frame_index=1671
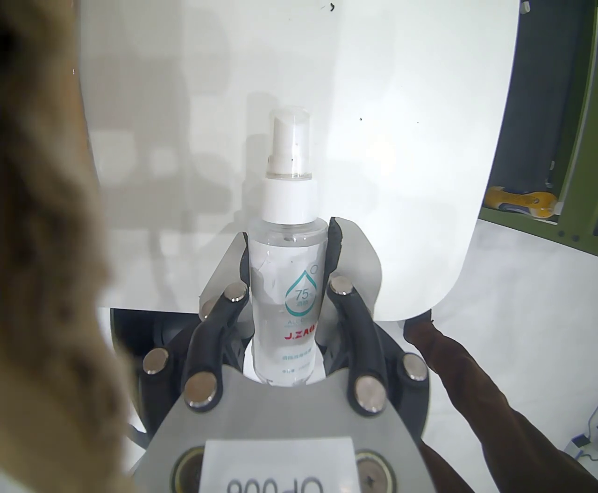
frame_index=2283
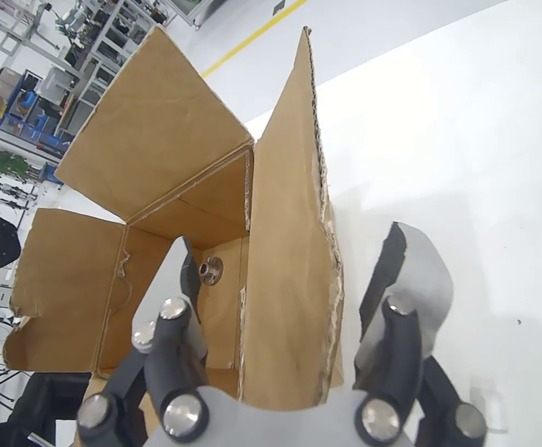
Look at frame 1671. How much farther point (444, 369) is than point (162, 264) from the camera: 0.503 m.
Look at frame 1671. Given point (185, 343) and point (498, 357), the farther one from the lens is point (498, 357).
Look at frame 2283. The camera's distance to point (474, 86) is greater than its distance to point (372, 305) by 0.202 m.
